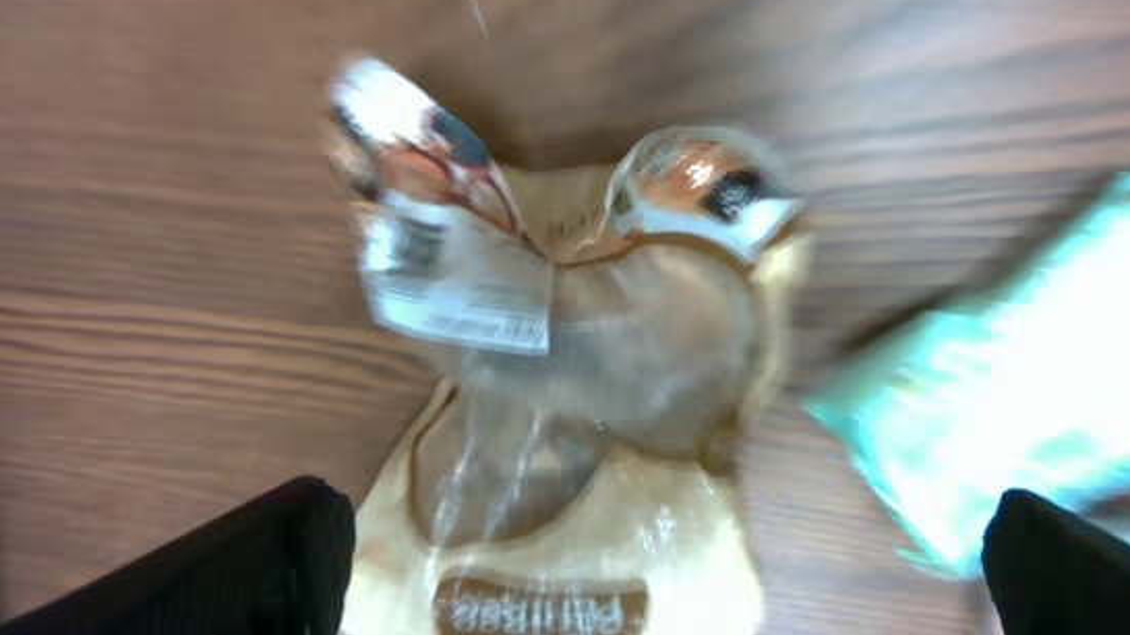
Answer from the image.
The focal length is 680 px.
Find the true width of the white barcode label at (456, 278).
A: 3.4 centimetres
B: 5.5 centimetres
A

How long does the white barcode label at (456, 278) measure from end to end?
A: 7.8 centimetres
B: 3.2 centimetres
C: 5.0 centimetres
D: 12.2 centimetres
C

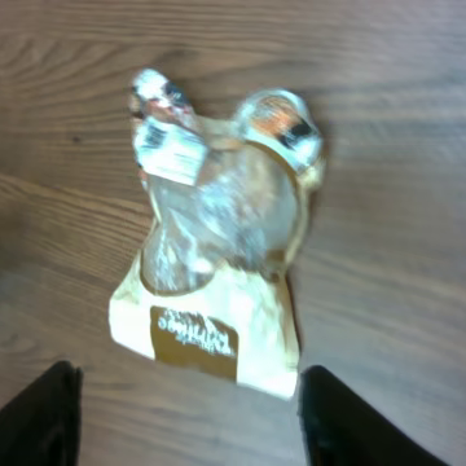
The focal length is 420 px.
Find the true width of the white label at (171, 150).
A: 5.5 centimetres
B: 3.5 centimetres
B

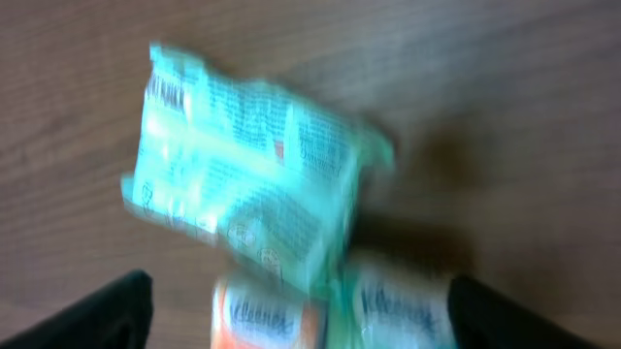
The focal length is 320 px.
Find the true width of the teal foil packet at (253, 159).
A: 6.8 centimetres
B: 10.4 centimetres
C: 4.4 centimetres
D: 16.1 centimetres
B

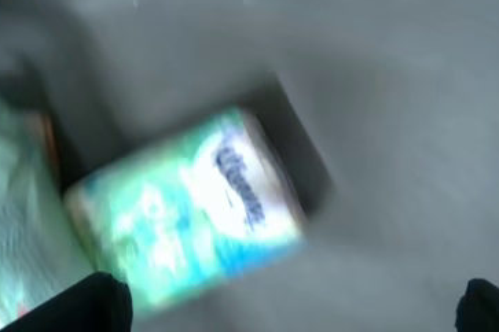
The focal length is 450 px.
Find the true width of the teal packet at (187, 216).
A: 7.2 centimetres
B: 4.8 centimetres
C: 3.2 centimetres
A

